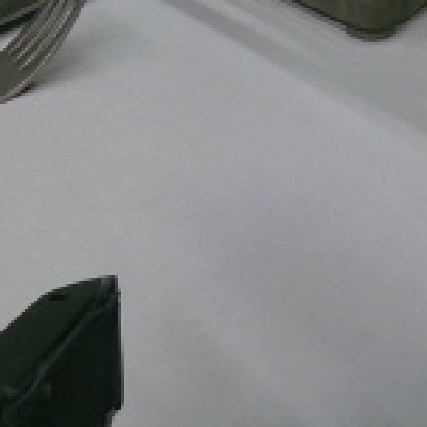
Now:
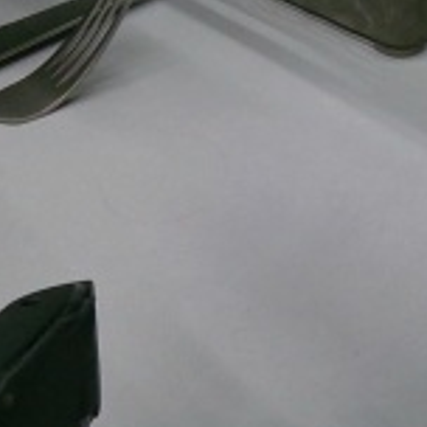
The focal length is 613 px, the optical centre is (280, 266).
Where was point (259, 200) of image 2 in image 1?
[227, 187]
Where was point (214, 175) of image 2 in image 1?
[182, 161]
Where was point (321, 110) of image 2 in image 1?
[291, 95]
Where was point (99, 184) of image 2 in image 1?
[64, 171]
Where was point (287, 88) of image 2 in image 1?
[257, 72]
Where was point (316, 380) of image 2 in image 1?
[283, 369]
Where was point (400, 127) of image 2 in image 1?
[370, 112]
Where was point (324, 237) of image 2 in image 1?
[293, 224]
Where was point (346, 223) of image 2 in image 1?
[316, 209]
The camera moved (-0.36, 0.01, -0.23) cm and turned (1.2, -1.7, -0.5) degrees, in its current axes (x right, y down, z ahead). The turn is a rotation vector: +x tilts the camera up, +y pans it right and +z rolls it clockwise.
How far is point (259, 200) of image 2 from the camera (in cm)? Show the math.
Same point in image 1: (227, 187)
Lens distortion: small
With the camera's turn undone = (227, 187) rotated by (-1.2, 1.7, 0.5) degrees = (246, 200)
Shift in x = 246 - 259 = -13 px
Pixels from centre = 246 - 280 = -34 px
Depth = (focal length * move right - pixels from centre * move ahead) / shift = (613 * (-0.36) - (-34) * (-0.23)) / (-13) = (-220.68 - 7.82) / (-13) = -228.5 / (-13) = 17.6 cm
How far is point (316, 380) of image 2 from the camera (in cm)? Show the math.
Same point in image 1: (283, 369)
Lens distortion: small
With the camera's turn undone = (283, 369) rotated by (-1.2, 1.7, 0.5) degrees = (300, 382)
Shift in x = 300 - 316 = -16 px
Pixels from centre = 300 - 280 = 20 px
Depth = (focal length * move right - pixels from centre * move ahead) / shift = (613 * (-0.36) - 20 * (-0.23)) / (-16) = (-220.68 - (-4.6)) / (-16) = -216.08 / (-16) = 13.5 cm
